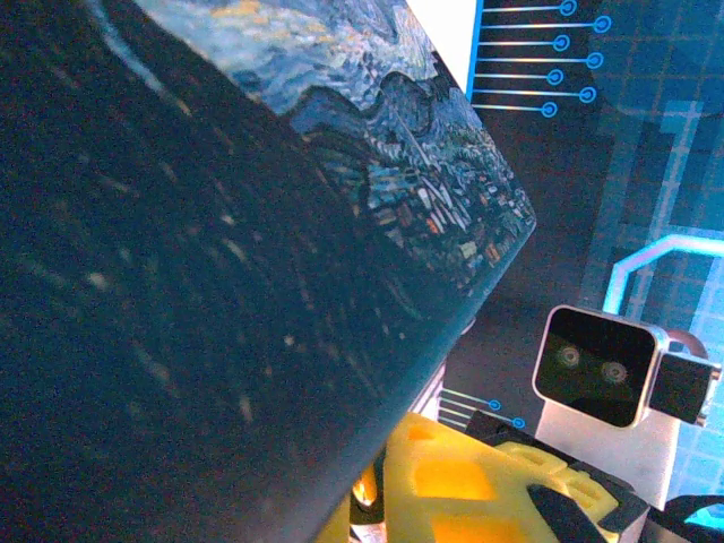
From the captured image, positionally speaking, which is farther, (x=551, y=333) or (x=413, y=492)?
(x=551, y=333)

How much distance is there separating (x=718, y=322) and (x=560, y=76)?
1.133 ft

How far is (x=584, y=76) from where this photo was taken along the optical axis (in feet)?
1.665

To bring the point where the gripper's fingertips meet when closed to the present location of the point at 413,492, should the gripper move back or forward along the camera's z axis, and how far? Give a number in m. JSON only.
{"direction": "back", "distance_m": 0.030}

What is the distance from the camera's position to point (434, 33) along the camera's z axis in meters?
0.391

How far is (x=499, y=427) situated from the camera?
0.643ft

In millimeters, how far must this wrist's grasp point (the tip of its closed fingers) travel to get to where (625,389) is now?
129

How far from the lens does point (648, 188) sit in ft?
1.668

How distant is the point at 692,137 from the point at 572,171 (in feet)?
0.401

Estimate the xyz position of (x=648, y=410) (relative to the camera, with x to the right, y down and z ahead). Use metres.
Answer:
(0.115, 0.056, 0.174)

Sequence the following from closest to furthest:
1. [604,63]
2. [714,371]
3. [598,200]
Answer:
[714,371], [604,63], [598,200]

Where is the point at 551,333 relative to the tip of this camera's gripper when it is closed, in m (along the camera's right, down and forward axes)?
(0.081, -0.007, 0.098)

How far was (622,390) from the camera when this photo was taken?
0.172 meters

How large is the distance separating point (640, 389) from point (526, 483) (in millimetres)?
135

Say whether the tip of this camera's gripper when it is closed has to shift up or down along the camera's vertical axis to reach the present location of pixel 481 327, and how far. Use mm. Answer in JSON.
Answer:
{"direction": "down", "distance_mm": 50}

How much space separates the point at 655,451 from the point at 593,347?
0.046 m

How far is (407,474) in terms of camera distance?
0.220 feet

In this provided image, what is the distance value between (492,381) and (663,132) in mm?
395

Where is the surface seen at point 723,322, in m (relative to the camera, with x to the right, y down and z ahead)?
(0.424, 0.061, 0.511)

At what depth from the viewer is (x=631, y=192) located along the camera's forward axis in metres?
0.517

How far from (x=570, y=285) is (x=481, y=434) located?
44.8cm

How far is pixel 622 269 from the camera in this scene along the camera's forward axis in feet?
1.784

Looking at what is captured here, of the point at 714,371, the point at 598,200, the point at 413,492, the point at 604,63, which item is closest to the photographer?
the point at 413,492

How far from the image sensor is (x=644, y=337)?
168mm

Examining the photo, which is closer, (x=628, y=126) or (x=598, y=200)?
(x=628, y=126)

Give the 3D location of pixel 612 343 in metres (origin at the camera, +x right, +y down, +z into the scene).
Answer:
(0.101, 0.029, 0.175)
